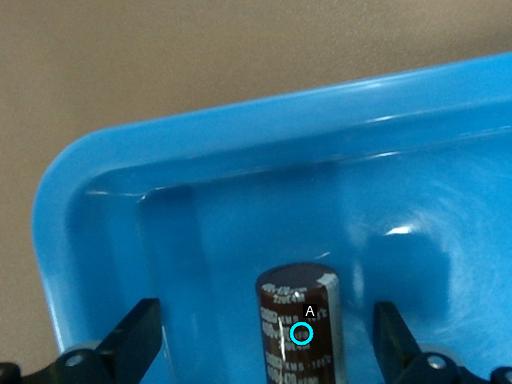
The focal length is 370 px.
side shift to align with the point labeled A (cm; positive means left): -1.4
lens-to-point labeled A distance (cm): 11.7
